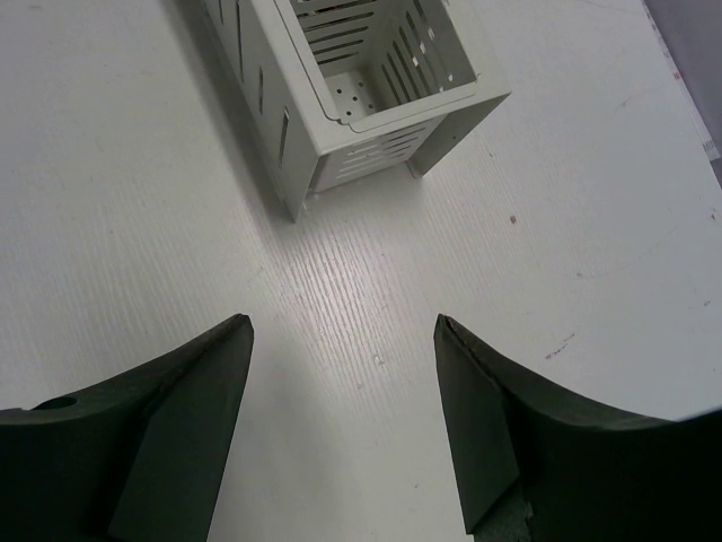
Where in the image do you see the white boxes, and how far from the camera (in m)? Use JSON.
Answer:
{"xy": [361, 102], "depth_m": 0.313}

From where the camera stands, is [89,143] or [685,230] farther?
[685,230]

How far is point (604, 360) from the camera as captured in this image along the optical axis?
1.180ft

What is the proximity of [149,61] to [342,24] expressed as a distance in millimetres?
149

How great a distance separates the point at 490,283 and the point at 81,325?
0.947 feet

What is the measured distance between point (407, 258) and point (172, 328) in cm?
17.3

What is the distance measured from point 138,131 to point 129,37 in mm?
69

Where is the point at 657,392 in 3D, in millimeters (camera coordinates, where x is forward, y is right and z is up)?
(367, 249, -96)

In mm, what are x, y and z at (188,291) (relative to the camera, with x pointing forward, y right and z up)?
(297, -116, -9)

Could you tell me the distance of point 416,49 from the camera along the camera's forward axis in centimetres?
25.1

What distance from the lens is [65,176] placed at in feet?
0.948

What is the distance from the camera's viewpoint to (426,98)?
207mm

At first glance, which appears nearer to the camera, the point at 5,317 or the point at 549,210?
the point at 5,317

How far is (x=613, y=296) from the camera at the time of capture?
0.368m

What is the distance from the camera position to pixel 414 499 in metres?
0.314

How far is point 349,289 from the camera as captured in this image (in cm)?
32.1

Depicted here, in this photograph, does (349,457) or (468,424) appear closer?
(468,424)

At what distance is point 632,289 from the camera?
0.373 m
